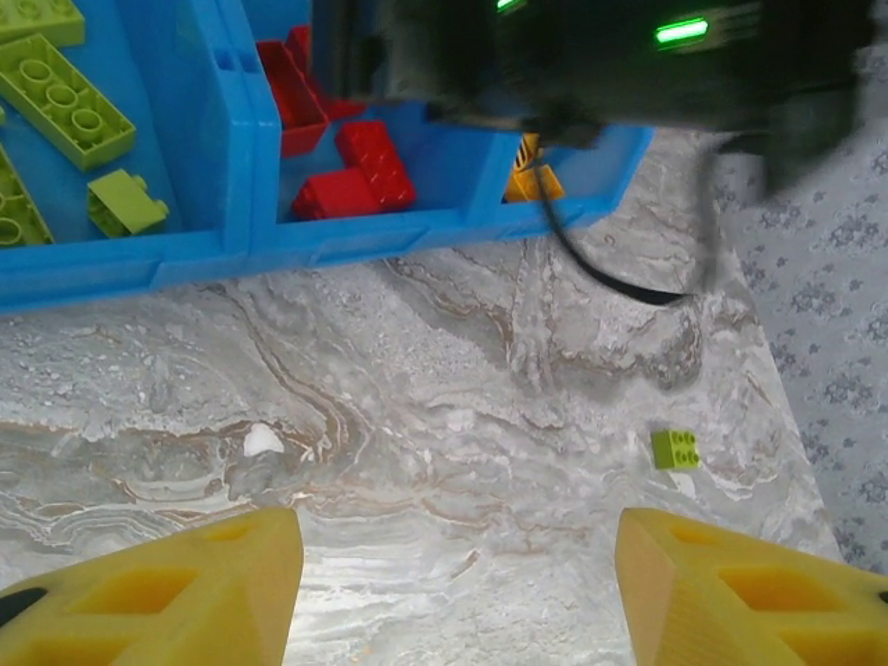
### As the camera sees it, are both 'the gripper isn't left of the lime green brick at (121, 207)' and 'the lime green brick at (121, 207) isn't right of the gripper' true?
yes

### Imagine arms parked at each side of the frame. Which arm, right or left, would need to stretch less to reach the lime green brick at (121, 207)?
left

